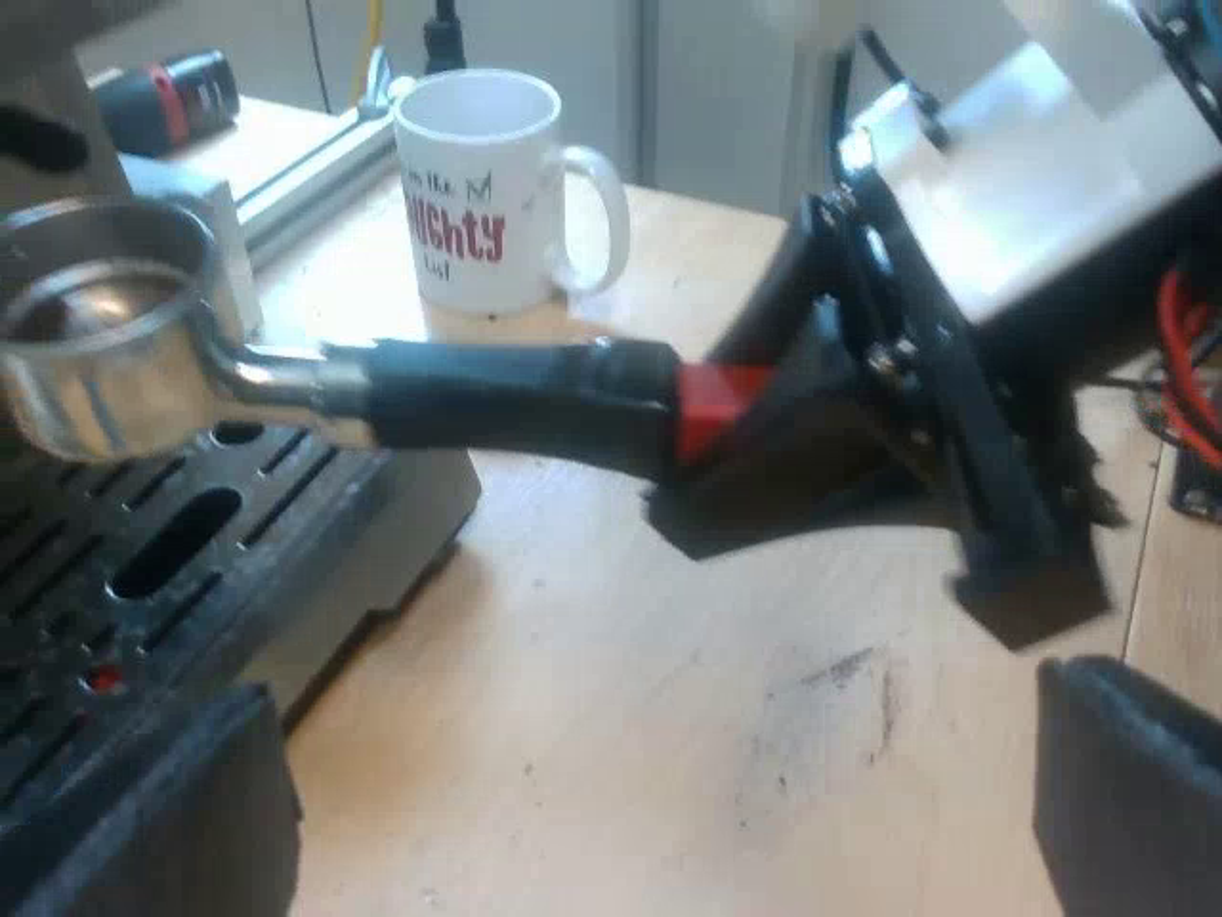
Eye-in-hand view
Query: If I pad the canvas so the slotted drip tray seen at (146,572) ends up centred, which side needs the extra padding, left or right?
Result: left
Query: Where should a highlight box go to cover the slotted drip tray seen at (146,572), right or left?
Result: left
